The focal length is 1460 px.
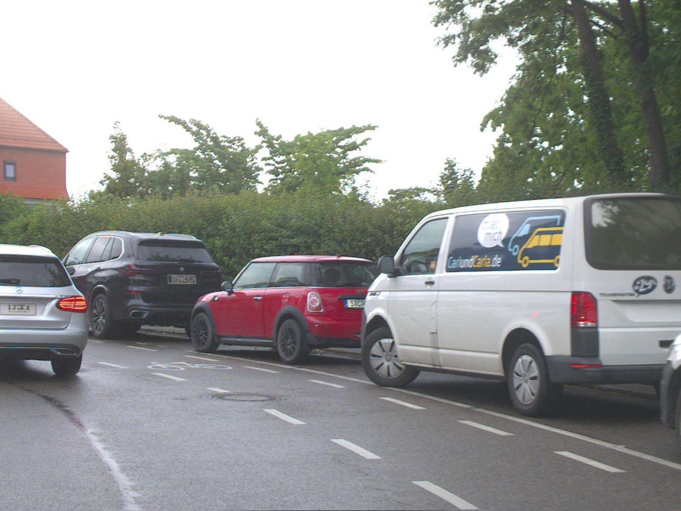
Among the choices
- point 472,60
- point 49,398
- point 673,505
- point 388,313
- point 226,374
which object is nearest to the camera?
point 673,505

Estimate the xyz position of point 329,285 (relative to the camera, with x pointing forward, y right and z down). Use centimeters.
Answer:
(1878, -15, 38)

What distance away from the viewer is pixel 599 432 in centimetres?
1271

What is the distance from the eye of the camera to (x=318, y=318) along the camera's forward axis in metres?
18.6

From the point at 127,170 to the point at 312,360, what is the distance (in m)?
20.0

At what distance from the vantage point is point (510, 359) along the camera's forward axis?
13484 mm

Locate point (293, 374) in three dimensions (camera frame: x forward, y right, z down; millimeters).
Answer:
(18376, -587, 1489)

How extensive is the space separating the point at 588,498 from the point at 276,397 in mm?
6207

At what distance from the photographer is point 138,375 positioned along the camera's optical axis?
17.7 meters

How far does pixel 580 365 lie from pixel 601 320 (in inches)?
17.0

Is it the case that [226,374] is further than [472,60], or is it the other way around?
[472,60]

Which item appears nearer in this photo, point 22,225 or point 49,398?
point 49,398

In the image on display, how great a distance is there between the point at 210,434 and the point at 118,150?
25.7 meters

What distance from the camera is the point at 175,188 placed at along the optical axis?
118ft

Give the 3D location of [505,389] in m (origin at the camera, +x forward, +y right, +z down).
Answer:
(13.88, 1.57, 1.27)

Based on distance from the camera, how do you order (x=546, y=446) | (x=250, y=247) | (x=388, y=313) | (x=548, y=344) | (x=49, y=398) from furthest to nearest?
1. (x=250, y=247)
2. (x=388, y=313)
3. (x=49, y=398)
4. (x=548, y=344)
5. (x=546, y=446)

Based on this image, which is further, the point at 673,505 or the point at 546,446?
the point at 546,446

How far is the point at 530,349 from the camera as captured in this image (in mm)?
13482

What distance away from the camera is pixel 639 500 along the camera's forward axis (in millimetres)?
9299

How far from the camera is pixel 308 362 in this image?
61.4 ft

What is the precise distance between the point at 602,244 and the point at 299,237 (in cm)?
1412

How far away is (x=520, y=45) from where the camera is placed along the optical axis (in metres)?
23.1

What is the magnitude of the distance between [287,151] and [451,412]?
22600mm
